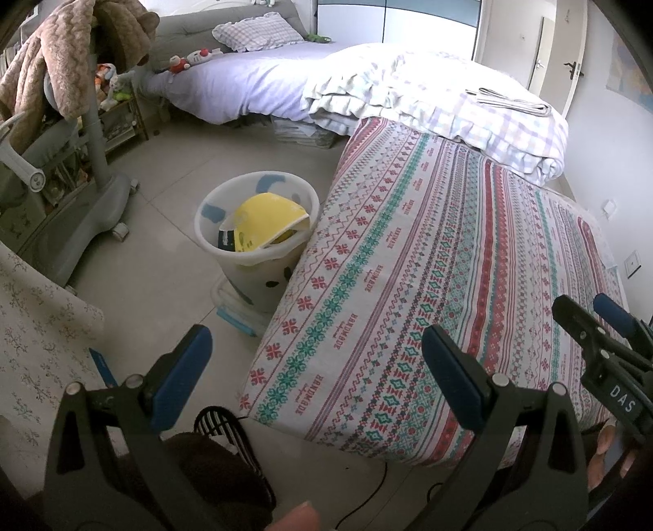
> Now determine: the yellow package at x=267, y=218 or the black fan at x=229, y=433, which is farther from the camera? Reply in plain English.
Seen from the camera, of the yellow package at x=267, y=218 and the black fan at x=229, y=433 the further one is the black fan.
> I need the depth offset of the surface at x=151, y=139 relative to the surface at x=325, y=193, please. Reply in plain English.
How much farther the surface at x=151, y=139 is than the surface at x=325, y=193 from the camera: 35.1 centimetres.
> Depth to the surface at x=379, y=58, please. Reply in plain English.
From the viewpoint of this photo, the surface at x=379, y=58 is 47.9 centimetres away.
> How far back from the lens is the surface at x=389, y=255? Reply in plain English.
From the look of it, the surface at x=389, y=255 is 29.0 centimetres from the camera.
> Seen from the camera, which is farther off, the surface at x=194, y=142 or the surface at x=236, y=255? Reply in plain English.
Of the two, the surface at x=194, y=142 and the surface at x=236, y=255, the farther is the surface at x=194, y=142.
